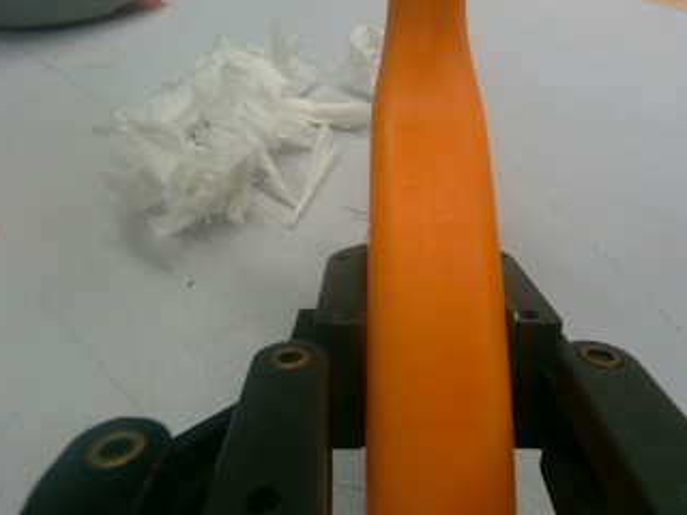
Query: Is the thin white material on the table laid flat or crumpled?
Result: The white material is crumpled into a loose, messy heap.
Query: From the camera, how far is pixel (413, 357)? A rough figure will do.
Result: ~0.07 m
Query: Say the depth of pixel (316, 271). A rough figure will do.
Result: ~0.20 m
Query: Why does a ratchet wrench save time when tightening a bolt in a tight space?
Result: It turns the bolt in one direction and swings back freely, so you don't have to lift it off and reset it.
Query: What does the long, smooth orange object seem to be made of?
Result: Plastic
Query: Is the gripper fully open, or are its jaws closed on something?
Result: Closed on something
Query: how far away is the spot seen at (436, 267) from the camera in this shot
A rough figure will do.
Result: ~0.08 m
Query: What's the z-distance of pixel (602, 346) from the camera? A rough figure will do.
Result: ~0.07 m
